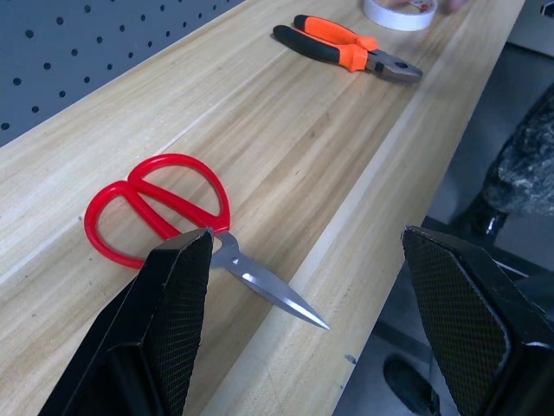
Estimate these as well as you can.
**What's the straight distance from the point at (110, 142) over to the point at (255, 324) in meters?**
approx. 0.181 meters

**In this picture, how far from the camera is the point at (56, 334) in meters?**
approx. 0.179 meters

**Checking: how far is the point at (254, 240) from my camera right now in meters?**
approx. 0.219 meters

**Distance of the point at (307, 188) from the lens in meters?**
approx. 0.244 meters

